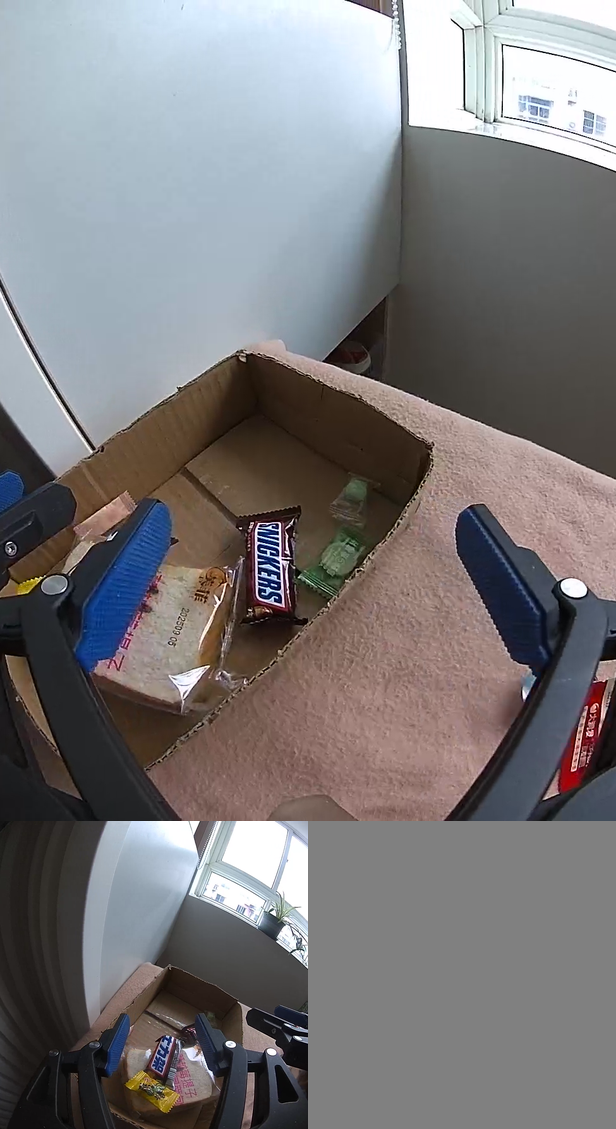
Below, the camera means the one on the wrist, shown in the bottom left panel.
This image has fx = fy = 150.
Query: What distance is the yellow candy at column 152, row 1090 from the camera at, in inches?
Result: 4.0 in
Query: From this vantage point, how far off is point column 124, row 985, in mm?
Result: 309 mm
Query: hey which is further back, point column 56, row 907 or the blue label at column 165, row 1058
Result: the blue label at column 165, row 1058
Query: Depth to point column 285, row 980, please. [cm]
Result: 62.7 cm
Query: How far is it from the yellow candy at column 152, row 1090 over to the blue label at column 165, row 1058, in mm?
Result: 42 mm
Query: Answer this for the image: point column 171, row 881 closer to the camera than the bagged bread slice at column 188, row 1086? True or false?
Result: false
